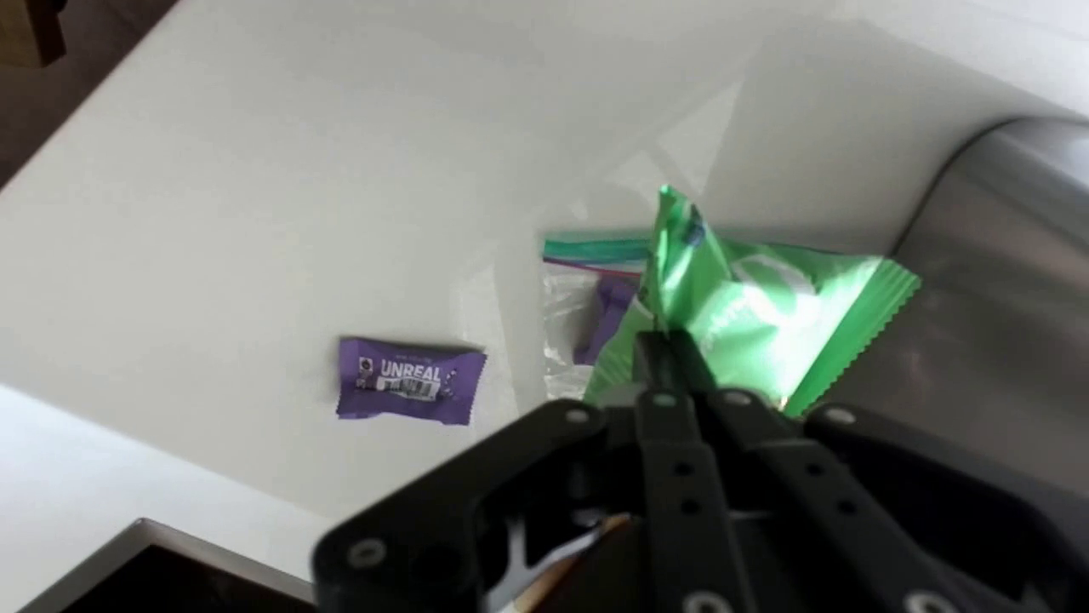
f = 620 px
### Estimate the loose purple wrapped candy's real width, not how big it looks in the image.
a: 23 millimeters
b: 38 millimeters
b

### Estimate the physical length of the loose purple wrapped candy from the picture.
a: 121 millimeters
b: 72 millimeters
c: 202 millimeters
b

### Which is at less depth: the crinkled green packet or the loose purple wrapped candy?
a: the crinkled green packet
b: the loose purple wrapped candy
a

### Not the pixel distance, the real one: how far is the crinkled green packet at (766,314) from the loose purple wrapped candy at (409,380)?
a: 208 millimeters
b: 108 millimeters
a

